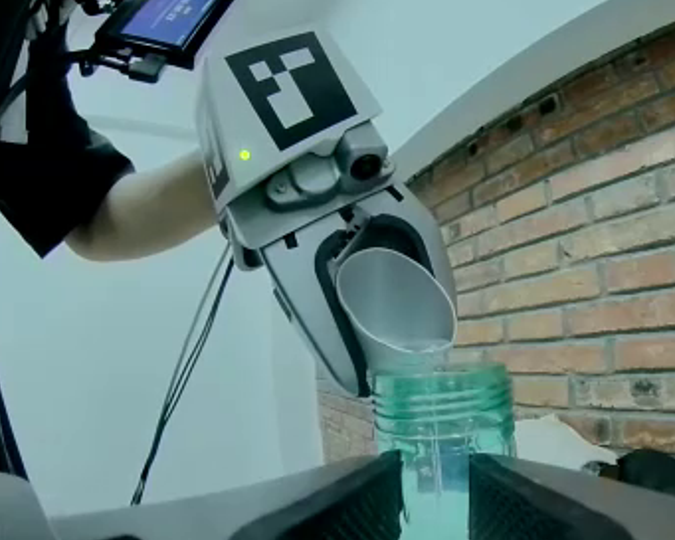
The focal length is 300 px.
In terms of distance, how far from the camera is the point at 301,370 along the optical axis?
144.0 centimetres

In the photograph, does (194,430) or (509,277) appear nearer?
(509,277)

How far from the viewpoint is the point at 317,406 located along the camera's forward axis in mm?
1369

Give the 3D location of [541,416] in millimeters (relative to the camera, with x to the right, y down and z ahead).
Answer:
(331, 247, 384)

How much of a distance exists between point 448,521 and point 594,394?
16.10 inches

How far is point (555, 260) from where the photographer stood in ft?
1.334

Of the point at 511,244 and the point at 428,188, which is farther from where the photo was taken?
the point at 428,188

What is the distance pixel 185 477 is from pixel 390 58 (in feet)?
5.858

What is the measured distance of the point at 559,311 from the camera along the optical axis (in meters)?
0.387

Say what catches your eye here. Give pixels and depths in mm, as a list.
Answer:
- green container [436,410]: 99 mm

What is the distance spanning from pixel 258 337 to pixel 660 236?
4.984 ft

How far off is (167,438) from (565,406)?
1.541 meters

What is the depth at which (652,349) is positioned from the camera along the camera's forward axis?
243mm

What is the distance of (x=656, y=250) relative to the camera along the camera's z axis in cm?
25.7

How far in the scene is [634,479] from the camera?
181 mm

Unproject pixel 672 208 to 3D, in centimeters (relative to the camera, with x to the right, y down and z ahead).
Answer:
(43.0, -10.4, 24.0)

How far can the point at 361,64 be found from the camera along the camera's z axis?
92.2 centimetres

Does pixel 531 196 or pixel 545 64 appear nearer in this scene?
pixel 545 64
